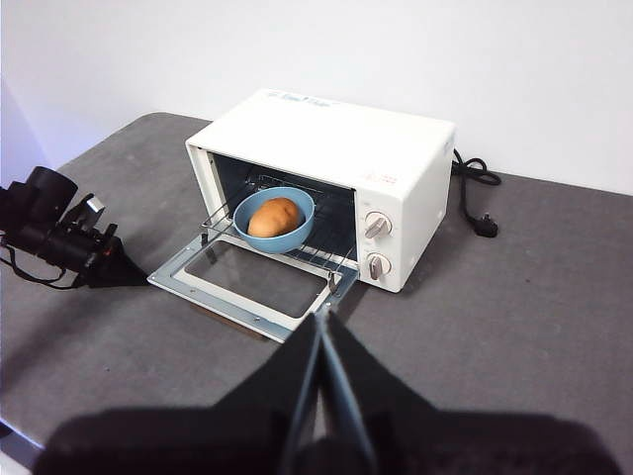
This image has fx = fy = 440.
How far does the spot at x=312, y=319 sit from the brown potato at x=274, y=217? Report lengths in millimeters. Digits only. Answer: 532
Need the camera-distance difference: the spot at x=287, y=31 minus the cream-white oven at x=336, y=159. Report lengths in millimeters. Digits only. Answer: 303
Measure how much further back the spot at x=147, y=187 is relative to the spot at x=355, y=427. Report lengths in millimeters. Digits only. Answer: 875
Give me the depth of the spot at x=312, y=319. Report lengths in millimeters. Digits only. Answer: 121
